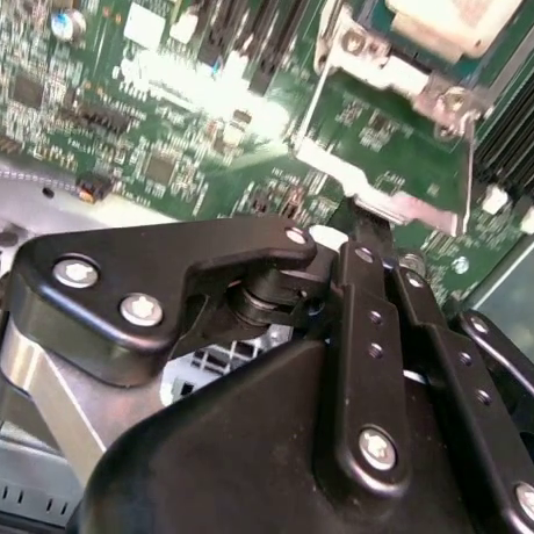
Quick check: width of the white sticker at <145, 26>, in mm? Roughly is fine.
14 millimetres
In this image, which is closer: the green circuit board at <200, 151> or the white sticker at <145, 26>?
the white sticker
